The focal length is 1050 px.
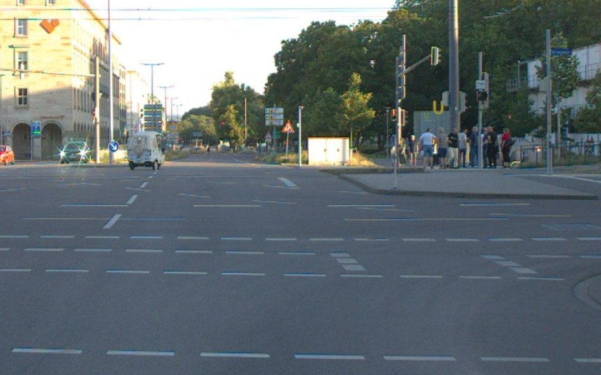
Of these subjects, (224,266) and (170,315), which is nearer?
(170,315)

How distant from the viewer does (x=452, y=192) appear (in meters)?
25.3

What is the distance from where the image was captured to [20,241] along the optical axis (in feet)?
50.1

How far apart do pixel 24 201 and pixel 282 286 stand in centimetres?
1395

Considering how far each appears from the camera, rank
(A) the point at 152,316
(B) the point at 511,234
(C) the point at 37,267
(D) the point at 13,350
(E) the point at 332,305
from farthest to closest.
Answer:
(B) the point at 511,234 → (C) the point at 37,267 → (E) the point at 332,305 → (A) the point at 152,316 → (D) the point at 13,350

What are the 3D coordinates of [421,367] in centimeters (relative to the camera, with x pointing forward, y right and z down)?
(756, 85, 122)

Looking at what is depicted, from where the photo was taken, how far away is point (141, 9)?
3535 cm

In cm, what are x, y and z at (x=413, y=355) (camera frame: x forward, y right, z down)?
(790, 84, 119)

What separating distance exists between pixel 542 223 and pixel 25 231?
29.2 ft

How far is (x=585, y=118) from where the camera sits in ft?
242

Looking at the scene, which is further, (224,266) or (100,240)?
(100,240)

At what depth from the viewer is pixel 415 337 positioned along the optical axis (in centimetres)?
859

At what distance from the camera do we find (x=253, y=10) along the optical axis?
3613cm

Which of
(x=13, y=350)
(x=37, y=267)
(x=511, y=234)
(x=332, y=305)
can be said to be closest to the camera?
(x=13, y=350)

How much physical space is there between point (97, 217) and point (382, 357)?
12489mm

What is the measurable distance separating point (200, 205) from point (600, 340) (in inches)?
581

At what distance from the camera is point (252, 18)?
128ft

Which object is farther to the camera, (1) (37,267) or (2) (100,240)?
(2) (100,240)

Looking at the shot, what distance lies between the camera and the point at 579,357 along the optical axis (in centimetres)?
802

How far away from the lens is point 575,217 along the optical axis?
65.0 feet

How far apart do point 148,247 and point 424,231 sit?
497 cm

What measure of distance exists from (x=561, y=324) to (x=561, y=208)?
12.9 m

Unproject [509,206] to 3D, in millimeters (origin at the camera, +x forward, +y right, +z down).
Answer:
(22240, 4357, 380)
